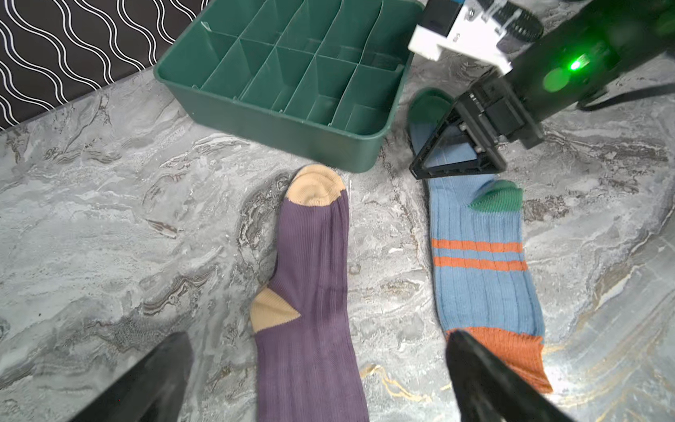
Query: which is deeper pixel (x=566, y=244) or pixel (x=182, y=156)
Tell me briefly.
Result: Pixel (x=182, y=156), by depth.
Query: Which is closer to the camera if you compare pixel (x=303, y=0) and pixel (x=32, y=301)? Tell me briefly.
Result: Going with pixel (x=32, y=301).
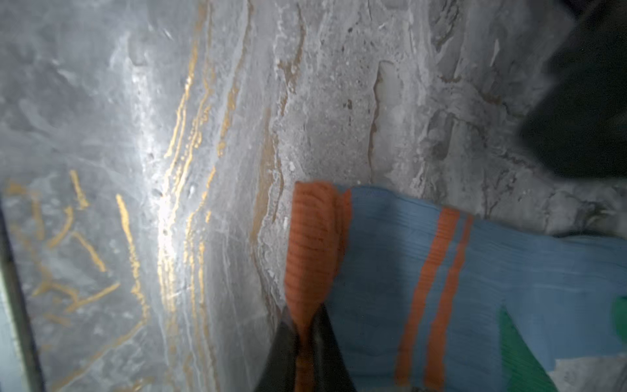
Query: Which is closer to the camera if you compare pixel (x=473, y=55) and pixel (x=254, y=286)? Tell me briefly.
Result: Going with pixel (x=254, y=286).
